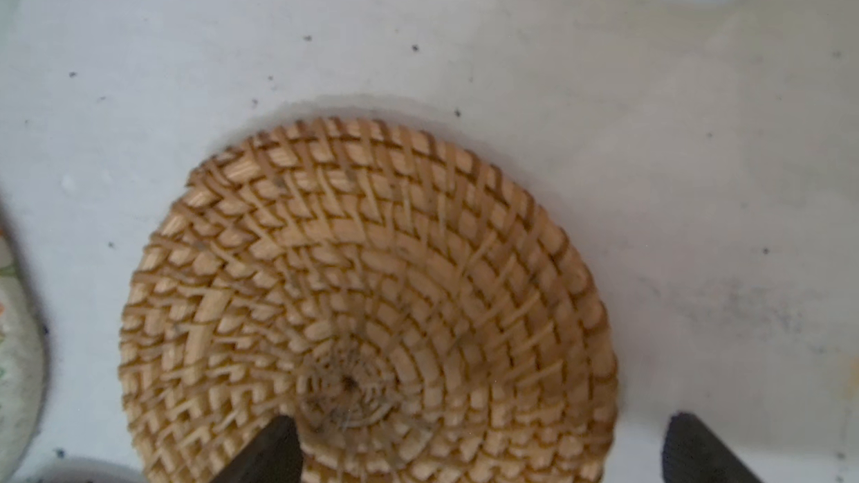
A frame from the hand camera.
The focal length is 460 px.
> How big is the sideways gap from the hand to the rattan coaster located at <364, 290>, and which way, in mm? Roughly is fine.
left 23 mm
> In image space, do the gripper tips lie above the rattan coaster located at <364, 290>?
no
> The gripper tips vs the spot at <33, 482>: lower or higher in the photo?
higher
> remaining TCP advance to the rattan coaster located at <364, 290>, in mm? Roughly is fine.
approximately 15 mm
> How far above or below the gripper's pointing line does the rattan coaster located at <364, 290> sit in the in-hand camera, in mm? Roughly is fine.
up 23 mm
